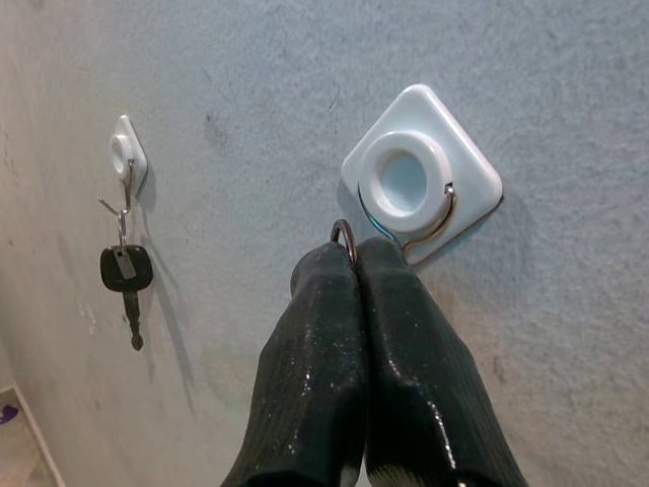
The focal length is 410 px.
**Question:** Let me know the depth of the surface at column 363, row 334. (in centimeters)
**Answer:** Somewhere near 6.6 cm.

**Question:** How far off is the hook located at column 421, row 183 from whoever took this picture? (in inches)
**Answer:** The depth is 4.7 in.

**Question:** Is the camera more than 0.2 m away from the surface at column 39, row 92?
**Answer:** yes

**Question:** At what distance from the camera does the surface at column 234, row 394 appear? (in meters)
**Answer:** The camera is 0.247 m from the surface at column 234, row 394.

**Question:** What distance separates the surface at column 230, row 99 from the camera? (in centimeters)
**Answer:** 18.7 cm from the camera.

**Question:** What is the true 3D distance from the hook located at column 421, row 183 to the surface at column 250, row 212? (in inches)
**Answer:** I get 3.9 in.

